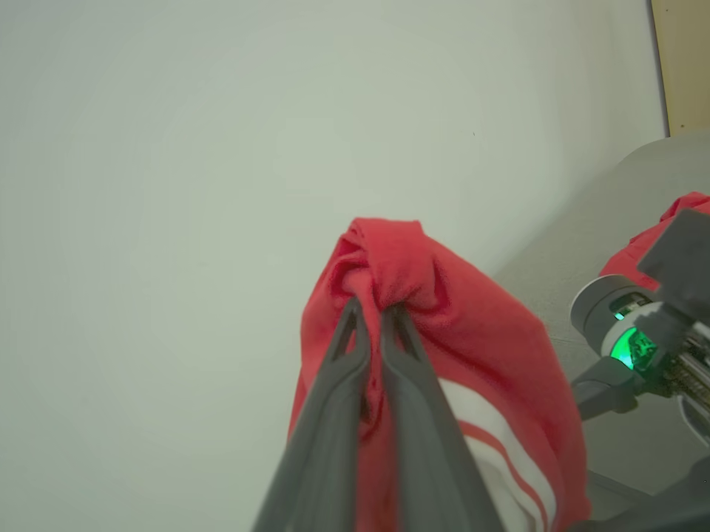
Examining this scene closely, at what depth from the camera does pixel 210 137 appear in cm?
50.6

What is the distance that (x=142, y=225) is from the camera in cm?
47.3

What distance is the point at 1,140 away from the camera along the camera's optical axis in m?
0.393

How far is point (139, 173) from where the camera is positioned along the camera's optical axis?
0.466m

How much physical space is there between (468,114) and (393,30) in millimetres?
240

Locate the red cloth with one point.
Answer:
(470, 348)

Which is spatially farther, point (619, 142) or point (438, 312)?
point (619, 142)

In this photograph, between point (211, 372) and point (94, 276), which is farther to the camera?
point (211, 372)

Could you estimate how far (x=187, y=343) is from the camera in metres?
0.510

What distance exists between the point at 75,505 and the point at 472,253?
771 mm

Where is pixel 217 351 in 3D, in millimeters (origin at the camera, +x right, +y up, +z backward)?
(-195, -122, -531)

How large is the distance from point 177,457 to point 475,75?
90.3cm

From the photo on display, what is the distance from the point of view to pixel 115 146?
1.478 ft

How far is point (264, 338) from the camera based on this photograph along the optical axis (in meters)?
0.566

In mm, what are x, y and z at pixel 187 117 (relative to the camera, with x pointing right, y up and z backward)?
(-225, 200, -489)

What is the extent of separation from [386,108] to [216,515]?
716 mm

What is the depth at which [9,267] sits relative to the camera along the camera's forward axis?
0.407 m

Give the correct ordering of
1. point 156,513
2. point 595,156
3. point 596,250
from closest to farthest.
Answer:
point 156,513
point 596,250
point 595,156
